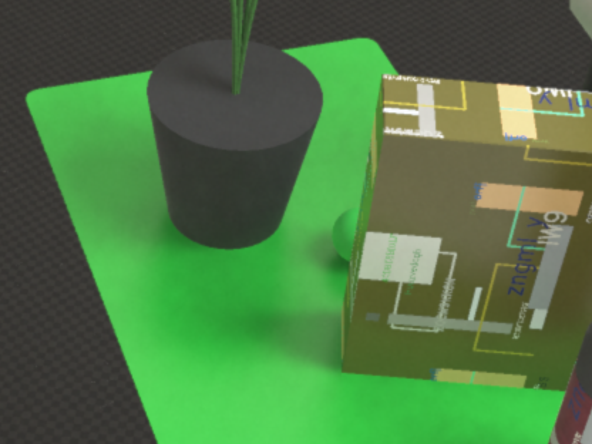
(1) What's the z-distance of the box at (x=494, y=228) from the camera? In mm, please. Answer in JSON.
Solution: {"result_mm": 863}
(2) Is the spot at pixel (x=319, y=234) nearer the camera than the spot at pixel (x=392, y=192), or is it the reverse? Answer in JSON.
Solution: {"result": "spot at pixel (x=392, y=192)"}
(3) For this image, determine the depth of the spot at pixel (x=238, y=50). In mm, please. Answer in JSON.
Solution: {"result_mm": 960}
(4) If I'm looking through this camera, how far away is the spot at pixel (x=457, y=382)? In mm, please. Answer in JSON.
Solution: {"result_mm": 959}
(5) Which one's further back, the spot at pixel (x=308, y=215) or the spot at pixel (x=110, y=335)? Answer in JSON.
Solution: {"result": "spot at pixel (x=110, y=335)"}
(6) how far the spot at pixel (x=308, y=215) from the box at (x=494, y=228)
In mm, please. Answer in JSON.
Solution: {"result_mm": 229}
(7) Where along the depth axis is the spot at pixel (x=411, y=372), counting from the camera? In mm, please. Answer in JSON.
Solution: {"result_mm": 953}
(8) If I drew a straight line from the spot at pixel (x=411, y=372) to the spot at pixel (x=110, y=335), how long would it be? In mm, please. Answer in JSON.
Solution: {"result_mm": 1182}
